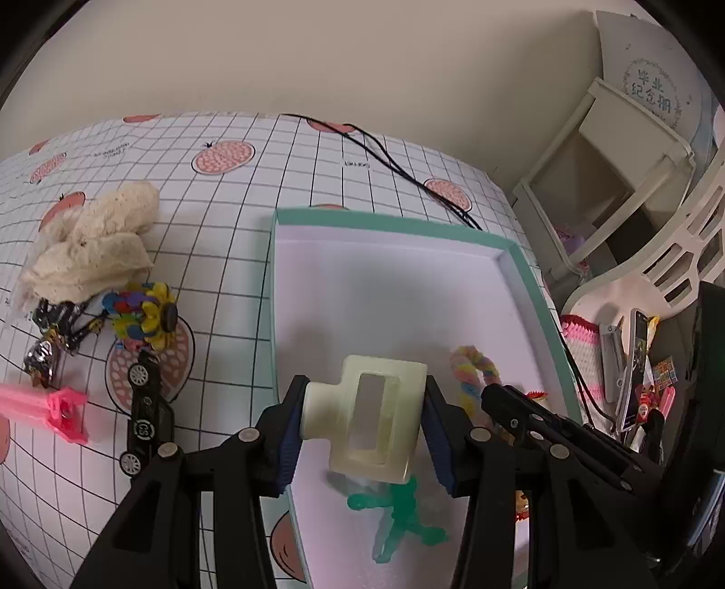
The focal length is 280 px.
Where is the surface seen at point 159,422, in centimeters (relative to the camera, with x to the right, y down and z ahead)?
(-9.9, 5.4, 10.4)

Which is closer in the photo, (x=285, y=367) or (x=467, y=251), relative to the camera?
(x=285, y=367)

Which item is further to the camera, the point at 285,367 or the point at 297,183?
the point at 297,183

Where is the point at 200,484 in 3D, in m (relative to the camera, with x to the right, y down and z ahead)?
(-0.048, 0.051, 0.062)

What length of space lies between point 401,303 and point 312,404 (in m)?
0.14

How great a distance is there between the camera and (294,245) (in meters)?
0.22

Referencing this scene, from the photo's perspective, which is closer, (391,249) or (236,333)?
(236,333)

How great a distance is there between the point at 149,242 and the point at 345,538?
26.4 centimetres

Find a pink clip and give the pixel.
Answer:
(50, 408)

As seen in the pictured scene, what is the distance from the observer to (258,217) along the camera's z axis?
8.80 inches

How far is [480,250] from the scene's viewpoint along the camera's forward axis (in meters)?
0.28

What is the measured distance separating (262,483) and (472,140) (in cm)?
60.3

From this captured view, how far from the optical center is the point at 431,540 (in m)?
0.14

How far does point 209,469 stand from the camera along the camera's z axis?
6.4cm

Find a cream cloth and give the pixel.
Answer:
(95, 245)

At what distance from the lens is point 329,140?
1.046 ft

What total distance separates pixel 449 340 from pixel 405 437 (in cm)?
13.7

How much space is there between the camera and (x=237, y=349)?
171 mm

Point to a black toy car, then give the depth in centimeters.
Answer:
(147,412), 10.0 centimeters

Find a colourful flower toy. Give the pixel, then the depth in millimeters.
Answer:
[145, 313], 117 millimeters

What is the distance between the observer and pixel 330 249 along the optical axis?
0.23 metres
